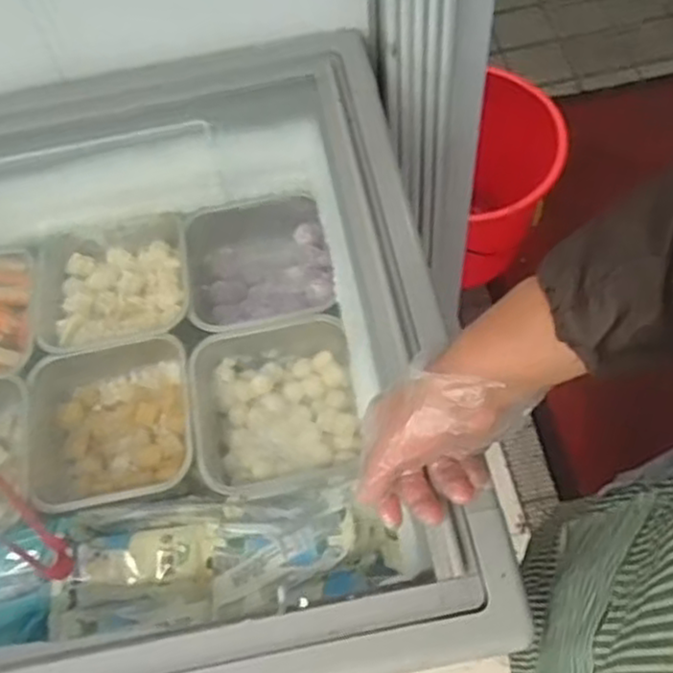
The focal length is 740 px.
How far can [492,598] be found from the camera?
0.509 m

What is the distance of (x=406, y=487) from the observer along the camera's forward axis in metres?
0.530

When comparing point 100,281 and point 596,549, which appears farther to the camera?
point 100,281

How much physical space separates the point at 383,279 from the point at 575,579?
267 millimetres

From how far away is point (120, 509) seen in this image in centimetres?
74.3

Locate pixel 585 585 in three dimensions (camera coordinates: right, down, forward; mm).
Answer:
(154, 154, 458)

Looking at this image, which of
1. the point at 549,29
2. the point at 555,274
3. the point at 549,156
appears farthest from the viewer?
the point at 549,29

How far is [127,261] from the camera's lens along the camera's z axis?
906 millimetres

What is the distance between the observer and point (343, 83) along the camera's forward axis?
737mm

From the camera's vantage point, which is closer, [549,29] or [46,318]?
[46,318]

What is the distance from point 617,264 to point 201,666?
0.376m

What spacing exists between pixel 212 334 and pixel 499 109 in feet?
3.001

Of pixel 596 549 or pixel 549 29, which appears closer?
pixel 596 549

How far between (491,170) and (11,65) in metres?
0.971

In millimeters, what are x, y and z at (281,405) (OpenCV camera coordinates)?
(-61, 75, 807)

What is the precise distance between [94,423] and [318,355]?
26.1 cm

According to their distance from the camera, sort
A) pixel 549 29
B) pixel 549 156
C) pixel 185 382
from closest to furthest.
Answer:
pixel 185 382
pixel 549 156
pixel 549 29

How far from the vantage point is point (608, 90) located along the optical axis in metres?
1.828

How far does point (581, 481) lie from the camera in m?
1.465

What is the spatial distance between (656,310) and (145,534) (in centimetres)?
54.7

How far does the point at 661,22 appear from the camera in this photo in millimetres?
1773

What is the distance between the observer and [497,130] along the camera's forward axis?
145.3cm

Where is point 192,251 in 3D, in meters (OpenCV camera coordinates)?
(-0.175, -0.103, 0.888)
